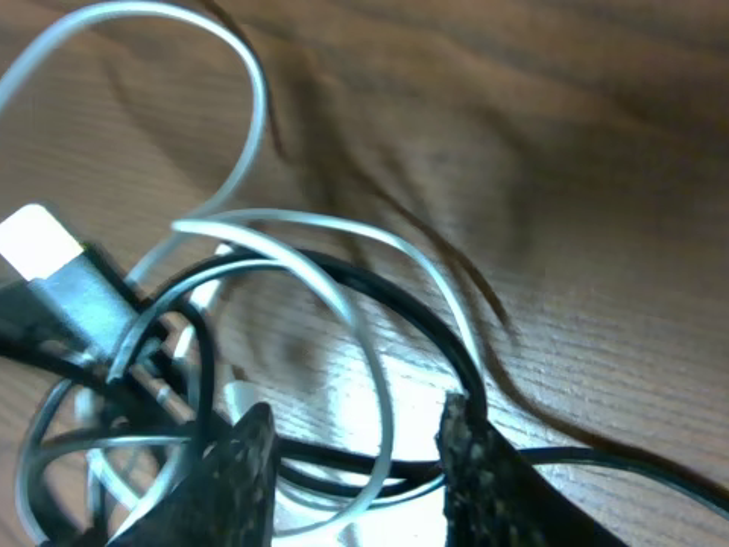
distance camera the spot at pixel [254, 315]
Answer in centimetres. Digits only. Answer: 18.2
Estimate the camera's range to the spot at pixel [714, 473]. Answer in centimetres. Digits only. Answer: 13.9
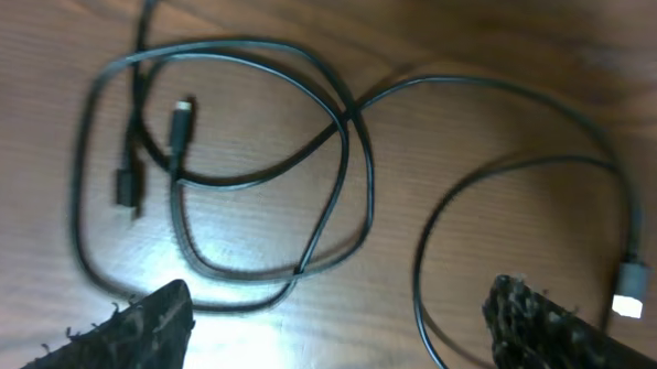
distance camera the spot at pixel [256, 286]
Answer in centimetres. Digits only. Answer: 22.9
Estimate the camera's range to the spot at pixel [645, 145]. Answer in centimetres. Digits only. Answer: 25.1
